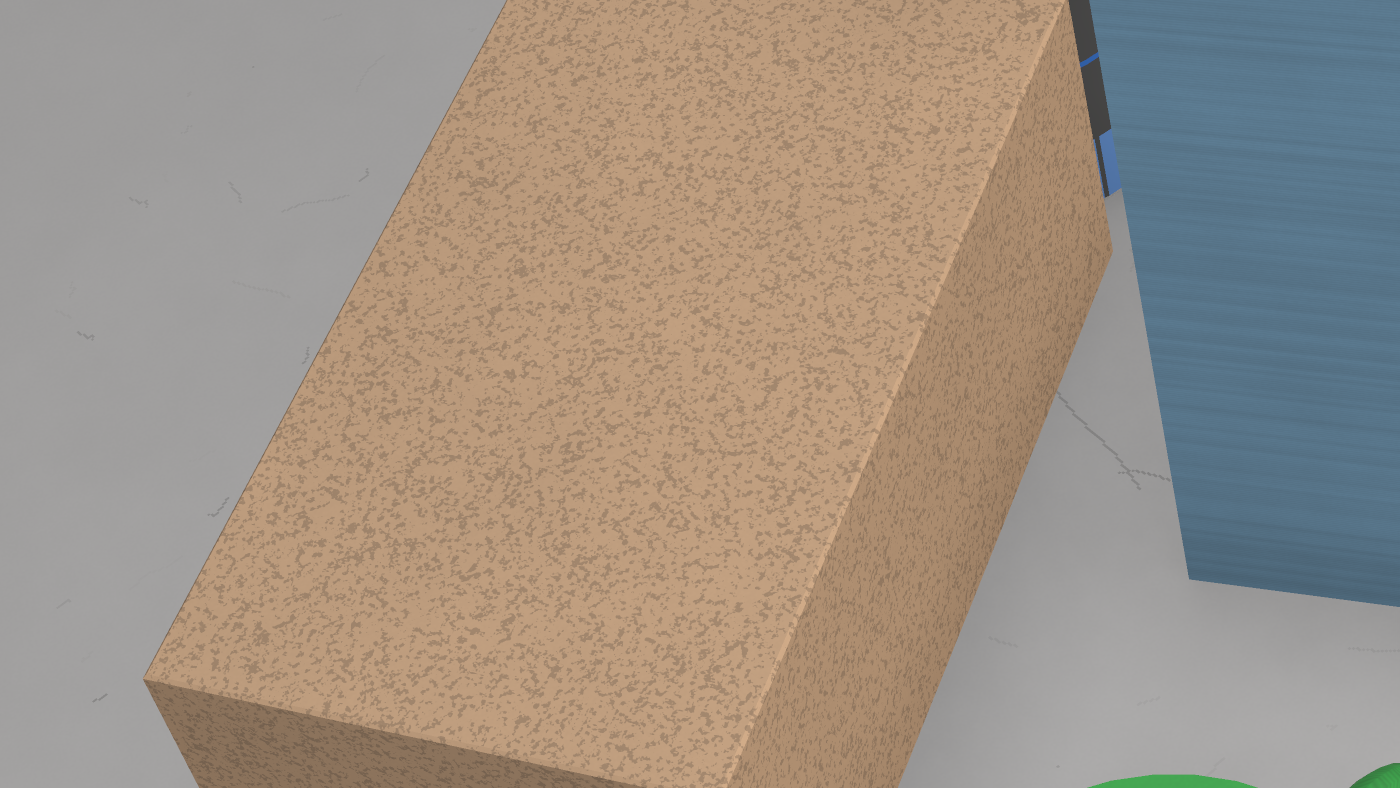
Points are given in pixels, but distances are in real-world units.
Please compute the straight-line distance between the point at 1039,586 and the point at 539,101. Reply in plain English.
About 15.8 cm.
the point at 460,746 vs the point at 522,21, which is further away
Reply in plain English.
The point at 522,21, by depth.
camera to the point at 943,323 distance pls
Reply in plain English.
85.9 cm from the camera.
What is the distance between the camera and the point at 539,101? Reply in plain English.
About 91.2 cm from the camera.
Tell me how far into the scene the point at 1066,51 sits, measured from the camera. Reply in plain English.
Around 90.8 cm.
Can you measure the point at 1168,262 to the point at 1066,51? Reply in plain English.
They're about 10.4 cm apart.
what depth is the point at 1039,586 at
Reply in plain English.
It's 91.0 cm away.
